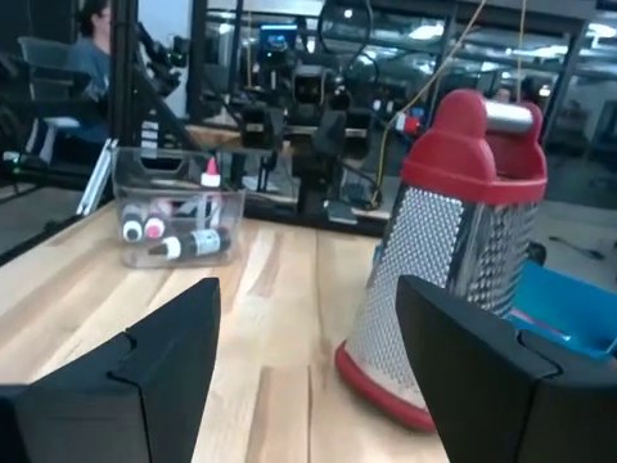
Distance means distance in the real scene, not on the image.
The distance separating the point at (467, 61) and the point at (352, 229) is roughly 482.7 centimetres.
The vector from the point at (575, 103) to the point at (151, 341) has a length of 574.7 centimetres.
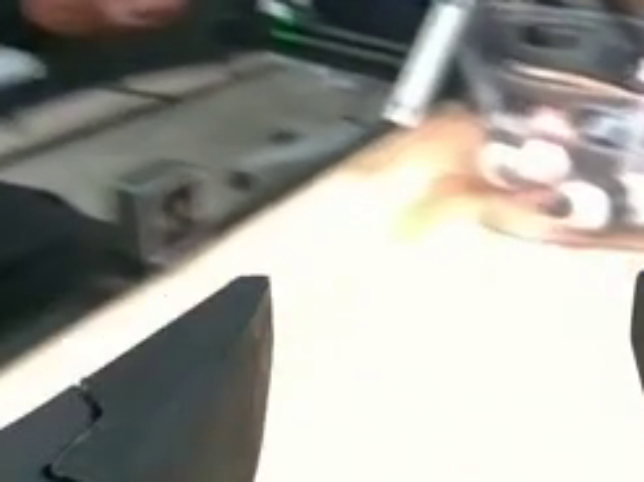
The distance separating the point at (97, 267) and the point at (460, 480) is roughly 22.6 centimetres.
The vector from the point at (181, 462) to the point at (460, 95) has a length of 73.7 centimetres.
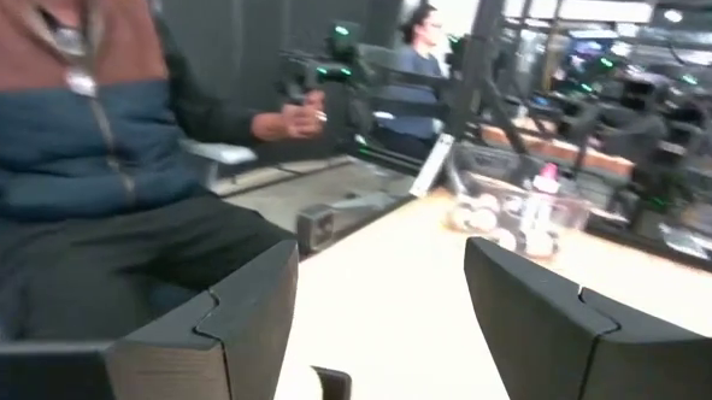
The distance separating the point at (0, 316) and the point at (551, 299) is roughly 86.1 centimetres.
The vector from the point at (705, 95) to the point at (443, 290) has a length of 49.4 centimetres.
